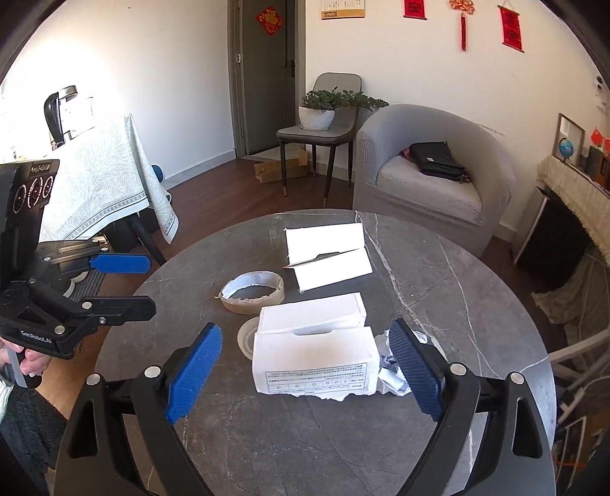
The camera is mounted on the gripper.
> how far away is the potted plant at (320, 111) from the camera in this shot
~114 cm.
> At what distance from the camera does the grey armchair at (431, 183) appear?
~84 cm.
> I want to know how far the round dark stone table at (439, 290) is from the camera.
~22 cm.
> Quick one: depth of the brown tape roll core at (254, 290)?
~23 cm.
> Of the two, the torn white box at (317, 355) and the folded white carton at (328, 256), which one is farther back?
The folded white carton.
